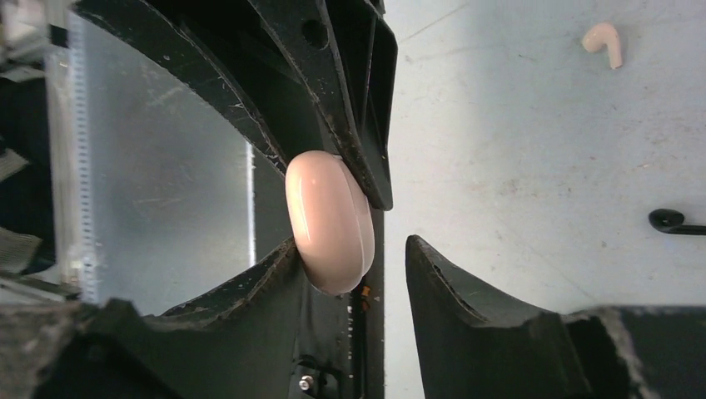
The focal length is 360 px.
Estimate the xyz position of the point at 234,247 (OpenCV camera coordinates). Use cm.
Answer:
(-14.0, 5.4, 41.1)

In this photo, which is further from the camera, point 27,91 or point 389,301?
point 27,91

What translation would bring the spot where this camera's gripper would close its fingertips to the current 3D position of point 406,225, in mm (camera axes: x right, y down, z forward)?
(45, 5, 165)

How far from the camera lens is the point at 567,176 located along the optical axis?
255 millimetres

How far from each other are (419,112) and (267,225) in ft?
0.646

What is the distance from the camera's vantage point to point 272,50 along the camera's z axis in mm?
147

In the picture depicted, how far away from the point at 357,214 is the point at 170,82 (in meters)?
0.421

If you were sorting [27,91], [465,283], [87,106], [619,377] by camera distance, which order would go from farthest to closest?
1. [27,91]
2. [87,106]
3. [465,283]
4. [619,377]

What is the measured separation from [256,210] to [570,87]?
30.9cm

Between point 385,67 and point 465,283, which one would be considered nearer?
point 465,283

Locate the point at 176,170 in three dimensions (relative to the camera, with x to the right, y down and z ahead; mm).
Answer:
(-229, -37, 453)

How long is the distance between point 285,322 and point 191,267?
0.394 m

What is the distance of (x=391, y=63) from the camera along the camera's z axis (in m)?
0.158

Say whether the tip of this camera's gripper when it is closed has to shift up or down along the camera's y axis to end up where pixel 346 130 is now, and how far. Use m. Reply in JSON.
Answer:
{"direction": "up", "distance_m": 0.043}

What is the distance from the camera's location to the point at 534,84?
0.858 feet

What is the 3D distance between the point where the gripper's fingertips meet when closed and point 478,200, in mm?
168

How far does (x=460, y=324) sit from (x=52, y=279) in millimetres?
799

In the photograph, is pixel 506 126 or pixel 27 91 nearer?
pixel 506 126

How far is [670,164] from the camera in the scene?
0.227 m

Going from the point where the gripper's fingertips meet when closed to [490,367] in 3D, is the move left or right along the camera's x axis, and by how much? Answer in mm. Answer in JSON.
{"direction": "right", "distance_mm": 21}

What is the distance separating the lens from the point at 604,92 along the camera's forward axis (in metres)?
0.242

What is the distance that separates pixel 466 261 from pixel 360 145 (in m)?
0.193

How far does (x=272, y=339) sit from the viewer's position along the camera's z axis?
0.300 ft

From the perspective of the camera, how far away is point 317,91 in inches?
4.80

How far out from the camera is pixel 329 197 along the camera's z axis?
12.8cm

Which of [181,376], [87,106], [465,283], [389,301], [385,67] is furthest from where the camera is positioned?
[87,106]

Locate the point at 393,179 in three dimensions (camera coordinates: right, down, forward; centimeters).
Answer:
(3.3, -1.8, 31.9)
